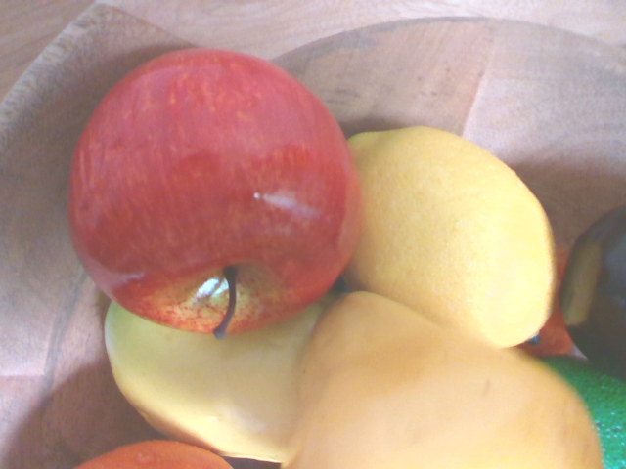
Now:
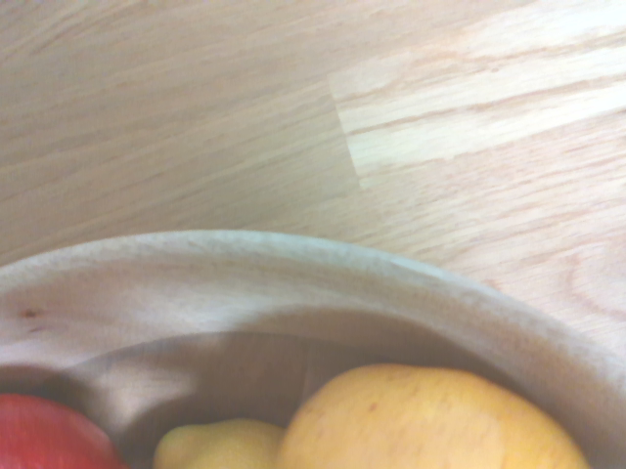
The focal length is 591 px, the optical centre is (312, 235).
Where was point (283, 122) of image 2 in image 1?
out of view
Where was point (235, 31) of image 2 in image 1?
out of view
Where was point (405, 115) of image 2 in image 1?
out of view
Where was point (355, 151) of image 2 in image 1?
out of view
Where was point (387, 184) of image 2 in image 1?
out of view
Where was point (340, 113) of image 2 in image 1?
out of view
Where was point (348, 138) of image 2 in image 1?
out of view
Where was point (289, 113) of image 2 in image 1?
out of view
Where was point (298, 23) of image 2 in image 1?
out of view
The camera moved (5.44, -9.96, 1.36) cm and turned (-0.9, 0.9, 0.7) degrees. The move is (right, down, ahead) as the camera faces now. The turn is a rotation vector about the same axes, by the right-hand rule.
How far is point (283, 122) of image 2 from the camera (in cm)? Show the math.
In image 1: out of view, so can't triangulate
Estimated depth ≈ 23.2 cm
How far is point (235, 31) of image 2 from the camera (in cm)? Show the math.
In image 1: out of view, so can't triangulate
Estimated depth ≈ 23.2 cm
